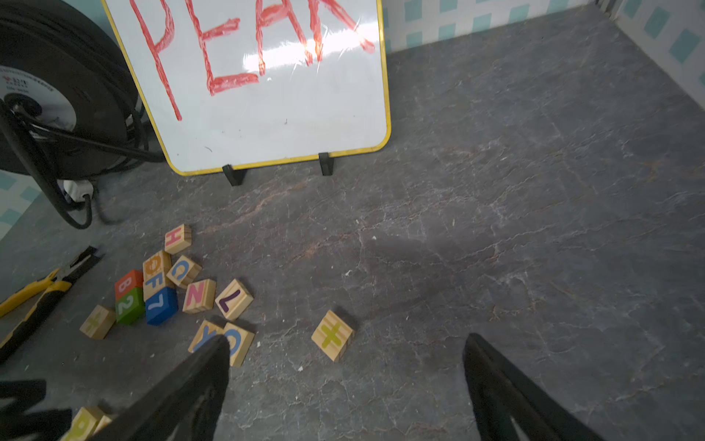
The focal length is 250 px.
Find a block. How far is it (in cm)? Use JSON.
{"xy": [331, 334], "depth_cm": 22.9}
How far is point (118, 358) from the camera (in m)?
0.292
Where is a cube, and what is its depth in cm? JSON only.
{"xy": [162, 304], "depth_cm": 29.6}
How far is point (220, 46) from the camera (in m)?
0.316
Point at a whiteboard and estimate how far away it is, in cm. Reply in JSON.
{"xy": [290, 101], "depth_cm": 32.6}
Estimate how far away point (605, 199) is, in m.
0.241
